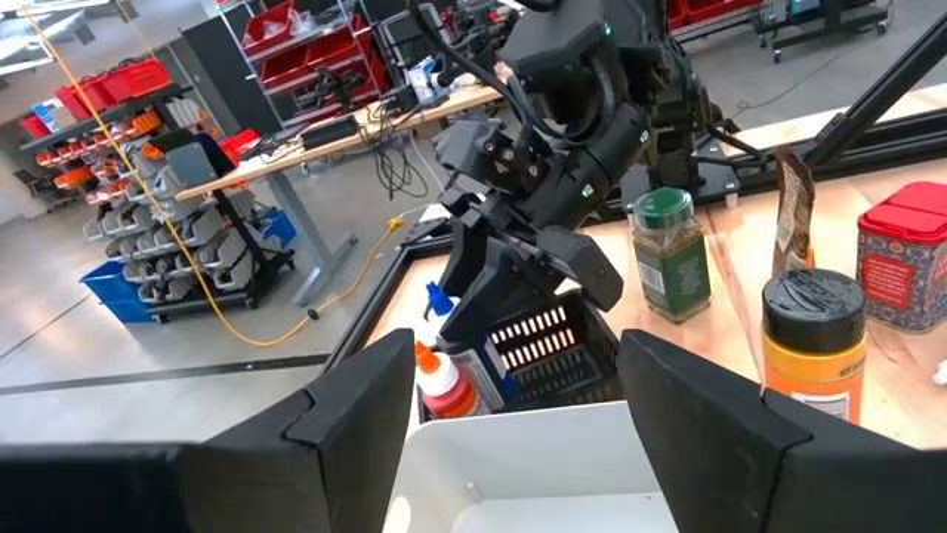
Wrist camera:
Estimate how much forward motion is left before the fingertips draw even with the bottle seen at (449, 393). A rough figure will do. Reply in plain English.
Roughly 18cm.
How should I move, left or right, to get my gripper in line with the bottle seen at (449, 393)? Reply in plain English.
Left.
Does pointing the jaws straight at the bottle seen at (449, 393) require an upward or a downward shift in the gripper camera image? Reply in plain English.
Go down.
